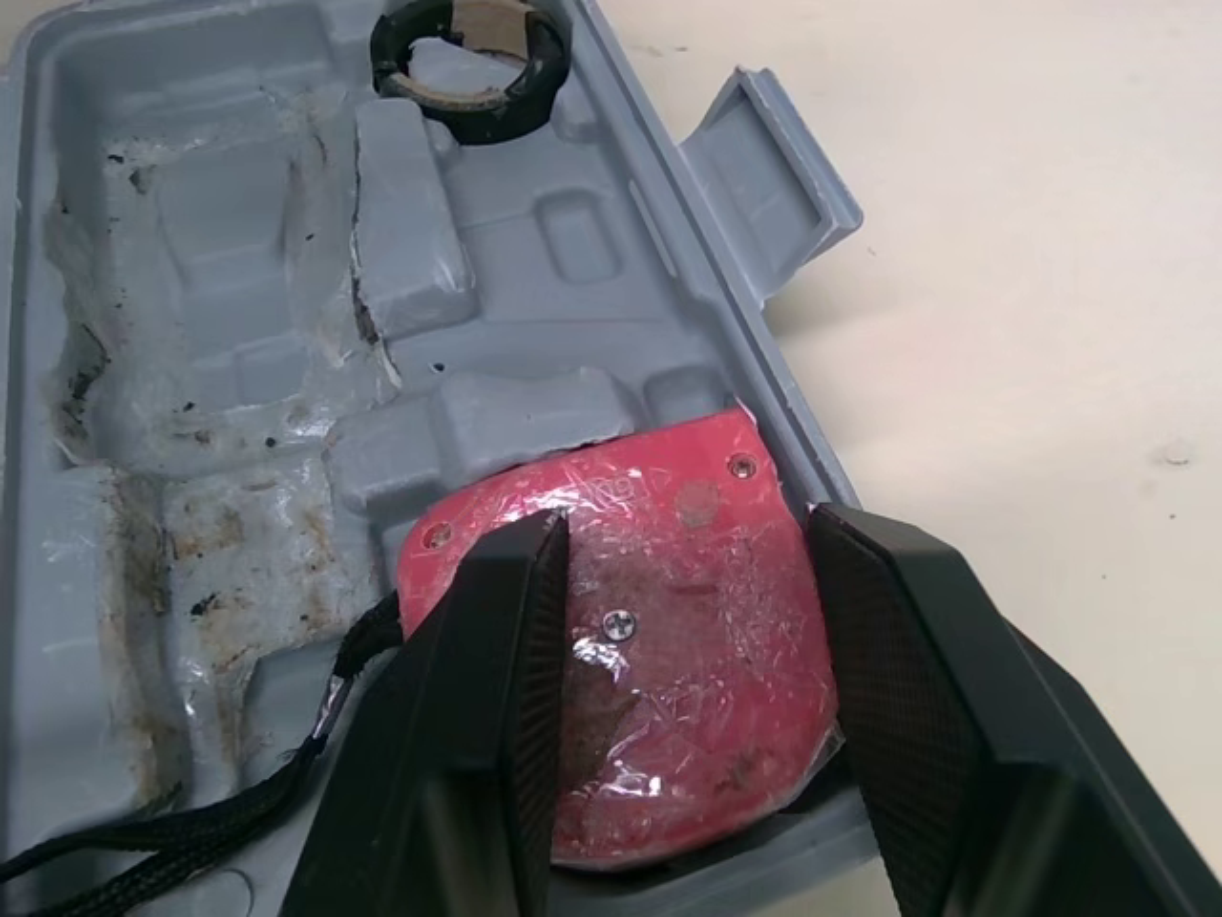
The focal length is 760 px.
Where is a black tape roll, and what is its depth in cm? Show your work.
Pixel: (493, 27)
Edge pixels: (373, 72), (566, 72)
Size in the image = 566 − 373 = 193 px
Physical size ≈ 4.1 cm
Depth = focal length × physical size / size in the image = 760 × 4.1 / 193 = 16.1 cm
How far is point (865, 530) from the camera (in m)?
0.083
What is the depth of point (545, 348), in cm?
13.8
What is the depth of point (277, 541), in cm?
11.9
